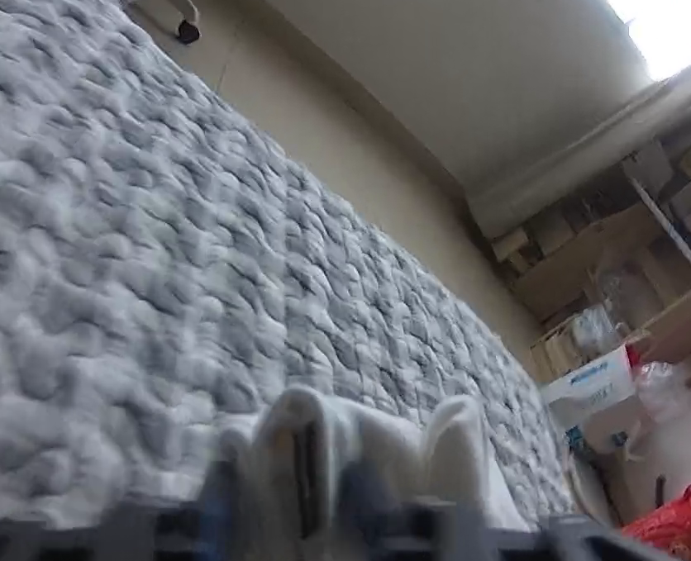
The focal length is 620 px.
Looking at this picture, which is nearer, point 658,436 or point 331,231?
point 331,231

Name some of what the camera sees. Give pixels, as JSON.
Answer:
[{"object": "white garment", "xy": [455, 433]}]

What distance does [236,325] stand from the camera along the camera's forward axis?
9.63 inches

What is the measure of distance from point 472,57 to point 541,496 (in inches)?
84.54

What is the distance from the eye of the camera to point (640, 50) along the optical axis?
223.9cm

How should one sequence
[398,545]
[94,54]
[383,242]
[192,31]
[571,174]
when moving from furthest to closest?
[571,174]
[192,31]
[383,242]
[94,54]
[398,545]

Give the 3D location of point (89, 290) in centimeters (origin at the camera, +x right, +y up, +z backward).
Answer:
(-8.4, -0.2, -19.2)

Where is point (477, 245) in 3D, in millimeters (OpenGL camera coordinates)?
(535, 144, -2475)

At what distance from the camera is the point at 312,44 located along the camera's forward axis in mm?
2183

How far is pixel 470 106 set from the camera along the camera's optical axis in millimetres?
2363

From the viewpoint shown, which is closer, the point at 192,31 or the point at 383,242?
the point at 383,242

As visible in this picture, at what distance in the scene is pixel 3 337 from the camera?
15.3 centimetres

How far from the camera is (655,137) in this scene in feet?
7.44

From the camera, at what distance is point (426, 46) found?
221.7 cm

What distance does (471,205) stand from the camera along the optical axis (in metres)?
2.48

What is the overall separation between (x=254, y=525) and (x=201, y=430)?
8.5 centimetres

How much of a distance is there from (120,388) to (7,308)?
0.140 ft

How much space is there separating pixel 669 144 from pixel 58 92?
2657 mm
